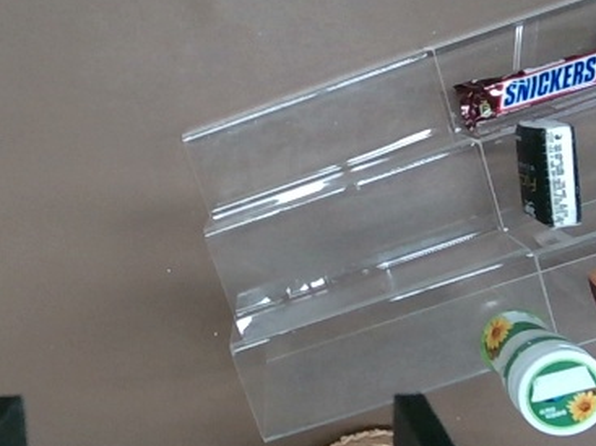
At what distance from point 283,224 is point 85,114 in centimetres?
20.7

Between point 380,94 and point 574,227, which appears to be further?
point 380,94

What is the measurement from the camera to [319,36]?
56.1 cm

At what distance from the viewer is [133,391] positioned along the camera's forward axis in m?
0.630

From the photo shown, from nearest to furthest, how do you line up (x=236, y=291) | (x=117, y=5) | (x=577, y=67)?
(x=577, y=67) → (x=117, y=5) → (x=236, y=291)

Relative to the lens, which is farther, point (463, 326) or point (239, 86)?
point (239, 86)

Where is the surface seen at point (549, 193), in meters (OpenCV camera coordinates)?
(0.178, -0.021, 0.470)

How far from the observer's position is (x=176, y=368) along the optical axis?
62.6 centimetres

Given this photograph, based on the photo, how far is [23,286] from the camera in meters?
0.606

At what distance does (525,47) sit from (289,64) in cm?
20.4

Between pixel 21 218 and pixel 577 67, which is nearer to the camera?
pixel 577 67

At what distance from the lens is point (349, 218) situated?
593mm

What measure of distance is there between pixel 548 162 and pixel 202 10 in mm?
311

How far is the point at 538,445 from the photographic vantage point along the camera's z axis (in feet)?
2.121

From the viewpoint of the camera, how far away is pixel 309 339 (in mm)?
586

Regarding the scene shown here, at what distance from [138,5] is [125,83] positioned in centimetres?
7.0

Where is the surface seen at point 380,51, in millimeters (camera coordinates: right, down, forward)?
(73, -152, 565)

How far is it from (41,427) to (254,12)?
1.482 ft

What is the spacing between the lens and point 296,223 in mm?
590

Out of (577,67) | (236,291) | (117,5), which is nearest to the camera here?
(577,67)

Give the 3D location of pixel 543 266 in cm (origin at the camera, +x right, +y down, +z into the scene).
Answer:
(17.4, 3.1, 47.7)

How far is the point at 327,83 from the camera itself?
1.861ft

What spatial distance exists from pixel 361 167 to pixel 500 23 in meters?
0.173
